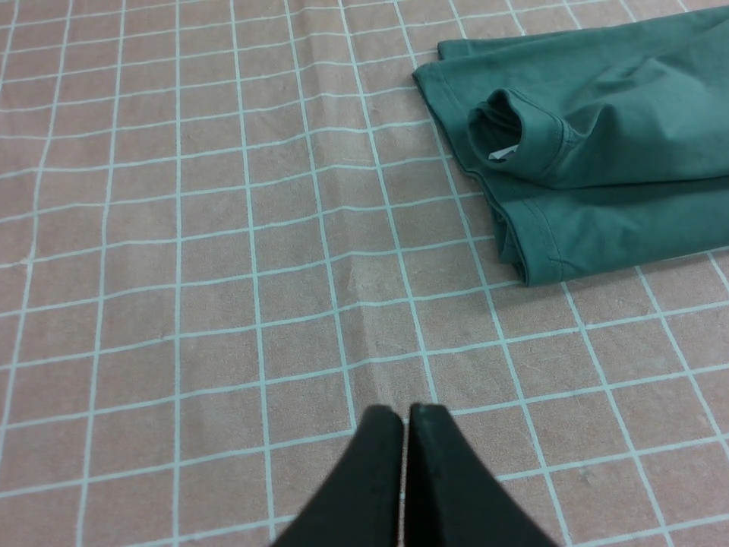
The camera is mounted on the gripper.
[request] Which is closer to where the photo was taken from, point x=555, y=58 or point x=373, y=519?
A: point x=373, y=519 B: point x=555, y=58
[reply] A
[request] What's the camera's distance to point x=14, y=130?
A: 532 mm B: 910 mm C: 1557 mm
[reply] A
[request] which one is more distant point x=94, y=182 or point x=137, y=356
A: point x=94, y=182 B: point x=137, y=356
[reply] A
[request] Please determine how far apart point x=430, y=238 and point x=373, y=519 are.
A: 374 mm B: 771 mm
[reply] A
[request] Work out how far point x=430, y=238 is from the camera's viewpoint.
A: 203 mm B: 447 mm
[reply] B
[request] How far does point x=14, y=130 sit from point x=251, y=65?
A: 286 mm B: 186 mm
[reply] B
